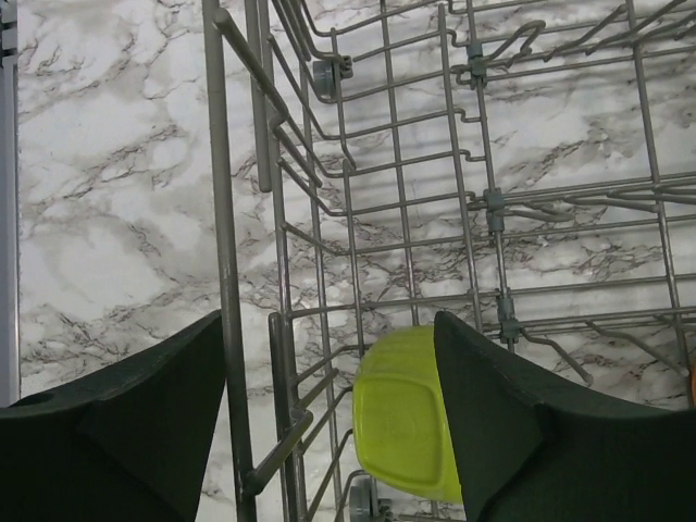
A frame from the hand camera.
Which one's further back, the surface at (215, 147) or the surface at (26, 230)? surface at (26, 230)
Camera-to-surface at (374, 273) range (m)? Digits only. 0.345
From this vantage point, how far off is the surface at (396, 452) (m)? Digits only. 0.232
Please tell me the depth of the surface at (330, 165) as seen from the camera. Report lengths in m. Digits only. 0.359
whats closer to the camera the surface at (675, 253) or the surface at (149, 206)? surface at (675, 253)
